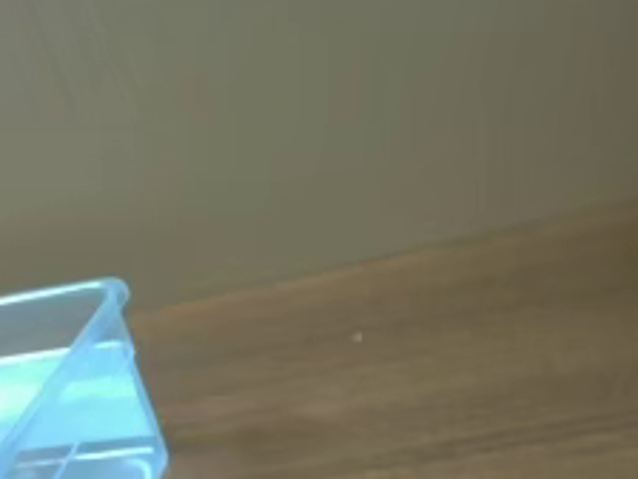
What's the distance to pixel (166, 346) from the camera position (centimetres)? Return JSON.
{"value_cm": 60.4}
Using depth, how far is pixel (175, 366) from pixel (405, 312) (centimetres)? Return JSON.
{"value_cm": 14.7}
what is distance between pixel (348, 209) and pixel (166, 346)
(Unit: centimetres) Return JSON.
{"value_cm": 15.2}
